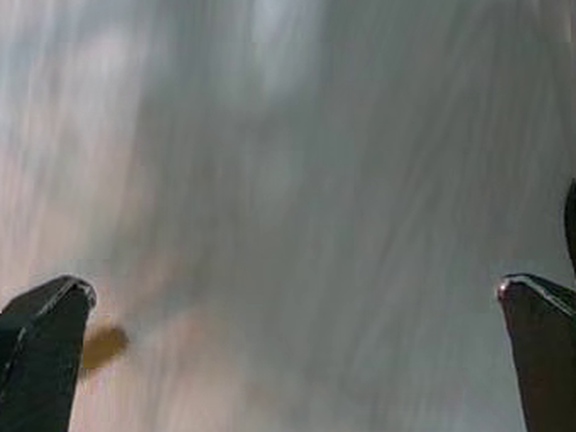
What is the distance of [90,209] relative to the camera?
1.625 feet

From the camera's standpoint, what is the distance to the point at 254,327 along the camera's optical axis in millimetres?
484

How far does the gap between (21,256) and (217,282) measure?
15.8 cm

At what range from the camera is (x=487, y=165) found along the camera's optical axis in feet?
1.42

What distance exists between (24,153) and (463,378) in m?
0.35

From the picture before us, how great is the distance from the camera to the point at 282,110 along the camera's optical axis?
0.45 meters

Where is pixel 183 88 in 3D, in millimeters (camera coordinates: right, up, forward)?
(-70, 86, 464)

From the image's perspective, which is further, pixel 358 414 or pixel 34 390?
pixel 358 414

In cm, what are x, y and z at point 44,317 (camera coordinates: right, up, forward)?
(-3.2, -1.3, 8.8)

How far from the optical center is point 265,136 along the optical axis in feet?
1.50

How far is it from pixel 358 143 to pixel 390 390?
0.553 feet

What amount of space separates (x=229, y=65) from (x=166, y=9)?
2.24 inches

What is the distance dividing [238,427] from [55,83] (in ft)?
0.92

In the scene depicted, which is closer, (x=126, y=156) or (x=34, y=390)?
(x=34, y=390)

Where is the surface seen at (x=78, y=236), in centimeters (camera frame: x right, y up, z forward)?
(-15.4, -1.5, 50.1)

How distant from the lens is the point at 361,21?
0.43 meters

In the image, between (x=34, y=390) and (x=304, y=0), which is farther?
(x=304, y=0)

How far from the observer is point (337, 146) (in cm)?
44.9

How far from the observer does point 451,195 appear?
44.0 cm

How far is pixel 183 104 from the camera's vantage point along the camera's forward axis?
0.47m

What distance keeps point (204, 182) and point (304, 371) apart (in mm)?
149
